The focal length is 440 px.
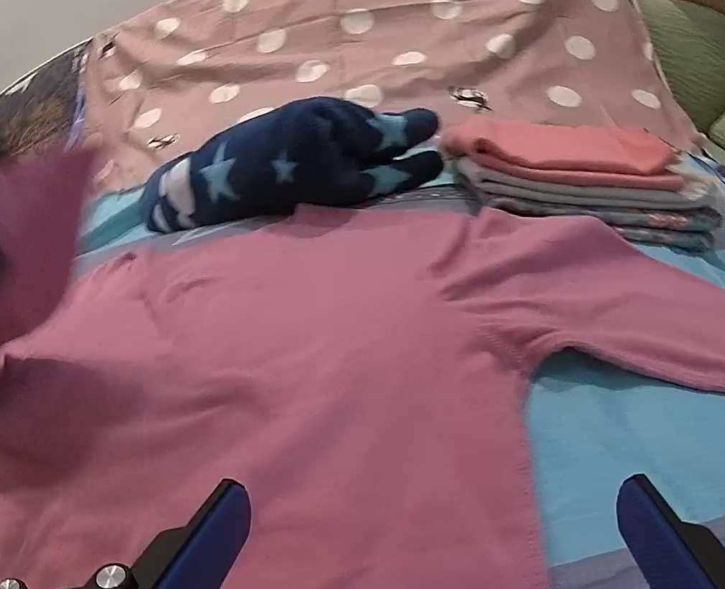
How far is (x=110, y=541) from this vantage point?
153 millimetres

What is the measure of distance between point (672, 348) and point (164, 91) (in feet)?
3.609

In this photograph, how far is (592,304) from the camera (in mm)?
225

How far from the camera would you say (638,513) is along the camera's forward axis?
0.258ft

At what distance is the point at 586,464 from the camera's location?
156 mm

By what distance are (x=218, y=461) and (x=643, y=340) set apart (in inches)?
8.68

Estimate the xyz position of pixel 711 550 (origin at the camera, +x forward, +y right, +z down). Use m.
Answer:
(0.054, 0.065, 0.048)

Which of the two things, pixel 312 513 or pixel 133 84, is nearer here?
pixel 312 513

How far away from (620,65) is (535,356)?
3.031 feet

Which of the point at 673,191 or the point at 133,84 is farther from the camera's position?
the point at 133,84

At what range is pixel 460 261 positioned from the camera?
272 millimetres

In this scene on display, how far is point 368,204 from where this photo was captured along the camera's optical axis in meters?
0.377

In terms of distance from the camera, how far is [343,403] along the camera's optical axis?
0.652ft

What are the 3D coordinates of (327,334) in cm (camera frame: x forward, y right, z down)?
(23.8, -1.9, 2.1)

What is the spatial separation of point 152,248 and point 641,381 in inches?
15.18

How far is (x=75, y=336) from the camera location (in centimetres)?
28.9

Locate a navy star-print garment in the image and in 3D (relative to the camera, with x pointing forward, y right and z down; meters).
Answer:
(299, 168), at (0.333, -0.050, -0.098)

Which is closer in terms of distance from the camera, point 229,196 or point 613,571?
point 613,571
